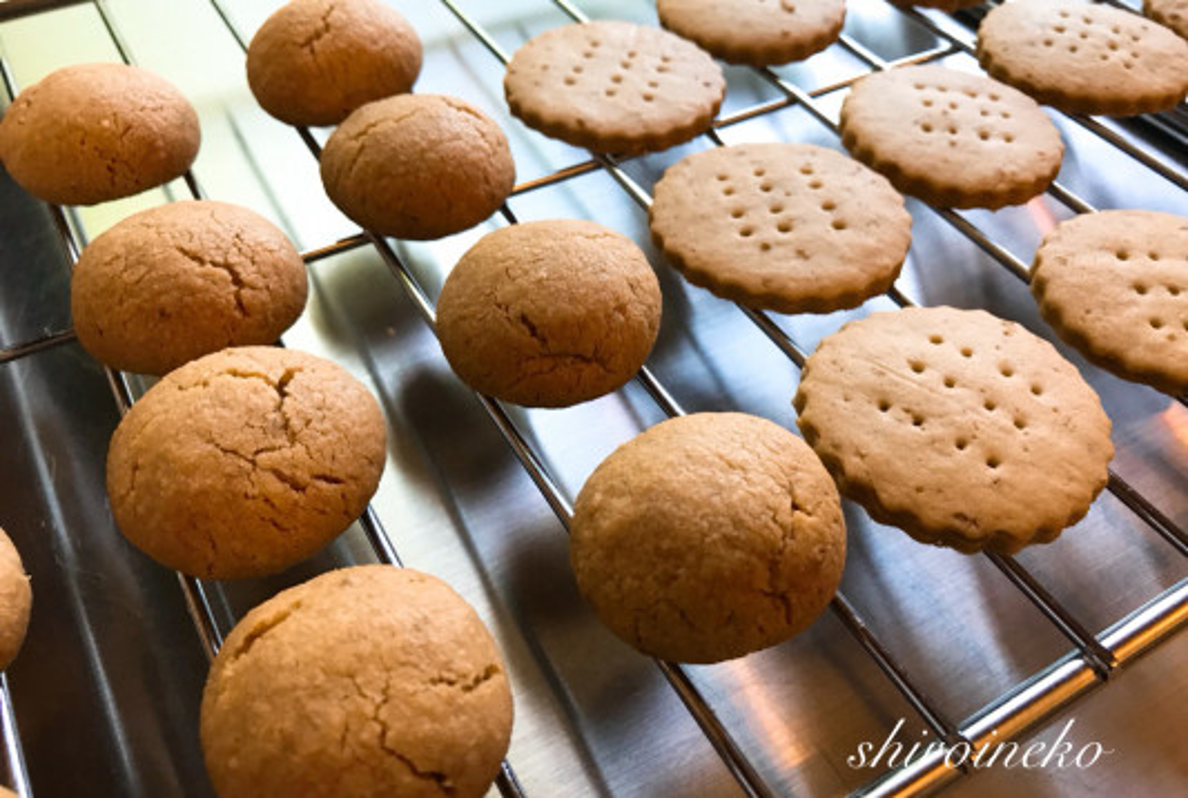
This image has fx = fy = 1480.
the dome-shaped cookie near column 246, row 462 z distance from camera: 20.8 cm
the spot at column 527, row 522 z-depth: 23.9 cm
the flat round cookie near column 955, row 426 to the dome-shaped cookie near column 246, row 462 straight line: 10.7 cm
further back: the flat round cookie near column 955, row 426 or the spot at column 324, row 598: the flat round cookie near column 955, row 426
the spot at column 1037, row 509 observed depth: 22.1 cm
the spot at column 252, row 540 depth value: 20.8 cm
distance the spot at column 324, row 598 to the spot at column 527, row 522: 5.3 cm
